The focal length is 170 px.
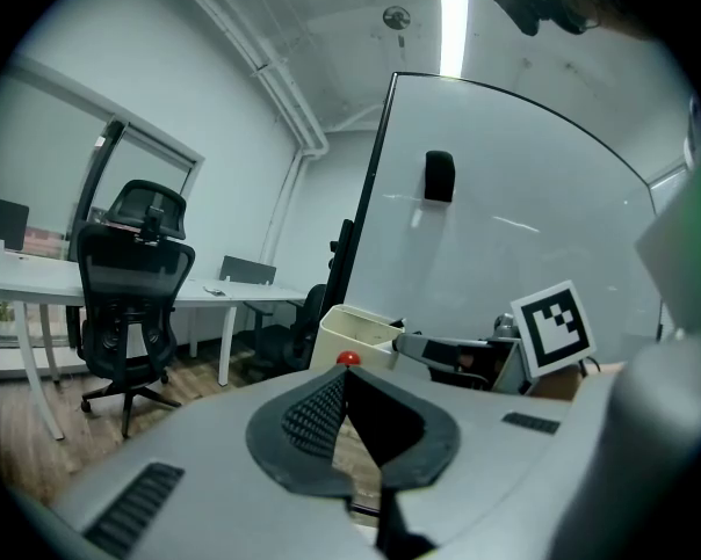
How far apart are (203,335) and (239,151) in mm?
1945

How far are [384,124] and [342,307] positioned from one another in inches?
17.74

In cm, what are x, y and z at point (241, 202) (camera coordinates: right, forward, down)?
(-117.8, 163.2, -85.3)

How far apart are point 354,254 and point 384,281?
7.9 cm

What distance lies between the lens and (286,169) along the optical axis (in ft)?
6.848

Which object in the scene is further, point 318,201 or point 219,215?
point 318,201

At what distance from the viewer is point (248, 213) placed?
1.757 metres

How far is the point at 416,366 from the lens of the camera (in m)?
0.298

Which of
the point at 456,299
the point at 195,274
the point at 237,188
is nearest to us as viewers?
the point at 456,299

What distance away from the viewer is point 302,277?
221.2 cm

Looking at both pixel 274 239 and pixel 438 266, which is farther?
pixel 274 239

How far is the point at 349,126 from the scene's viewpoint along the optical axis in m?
2.048

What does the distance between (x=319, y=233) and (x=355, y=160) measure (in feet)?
3.719

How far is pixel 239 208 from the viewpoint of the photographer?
1625 mm

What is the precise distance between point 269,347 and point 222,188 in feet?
5.135

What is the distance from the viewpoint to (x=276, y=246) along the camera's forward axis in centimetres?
226.2

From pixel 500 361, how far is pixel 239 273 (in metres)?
1.997

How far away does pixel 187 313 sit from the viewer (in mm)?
1216

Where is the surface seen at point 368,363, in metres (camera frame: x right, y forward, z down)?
(0.025, 0.222, 0.112)

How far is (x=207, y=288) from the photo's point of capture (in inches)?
39.57

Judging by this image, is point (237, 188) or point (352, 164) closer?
point (237, 188)

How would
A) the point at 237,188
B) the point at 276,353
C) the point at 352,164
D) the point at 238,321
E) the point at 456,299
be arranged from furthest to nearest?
the point at 352,164
the point at 238,321
the point at 237,188
the point at 276,353
the point at 456,299

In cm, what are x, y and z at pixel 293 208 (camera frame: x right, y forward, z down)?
(-80.2, 228.7, -101.5)
